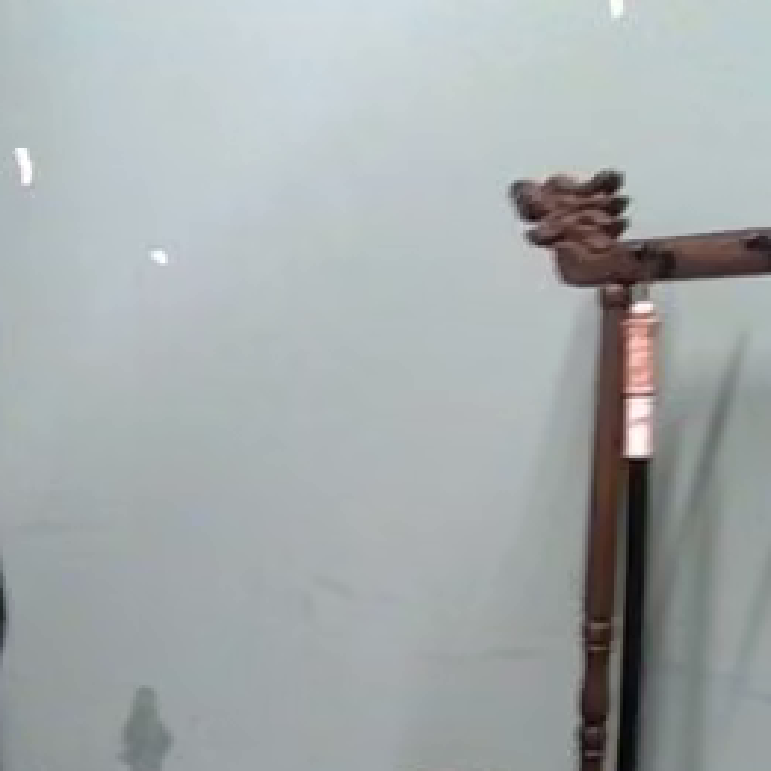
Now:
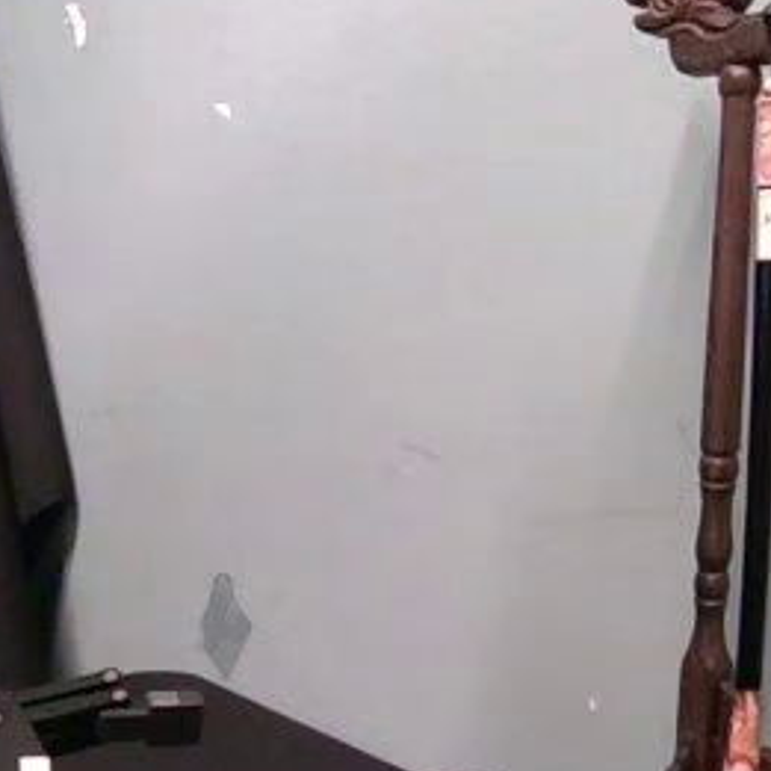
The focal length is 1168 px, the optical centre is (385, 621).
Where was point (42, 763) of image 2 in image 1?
out of view
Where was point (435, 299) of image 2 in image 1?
[352, 448]
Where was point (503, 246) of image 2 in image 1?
[414, 406]
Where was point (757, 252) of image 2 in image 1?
[628, 448]
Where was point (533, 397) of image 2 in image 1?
[440, 544]
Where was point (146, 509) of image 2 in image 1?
[72, 623]
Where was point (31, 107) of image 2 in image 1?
out of view
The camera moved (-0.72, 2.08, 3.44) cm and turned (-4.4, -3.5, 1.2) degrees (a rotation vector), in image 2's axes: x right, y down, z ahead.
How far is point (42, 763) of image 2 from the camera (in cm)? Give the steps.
In image 1: out of view, so can't triangulate
Depth ≈ 33.1 cm
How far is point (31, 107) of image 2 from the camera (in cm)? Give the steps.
In image 1: out of view, so can't triangulate
Depth ≈ 87.1 cm
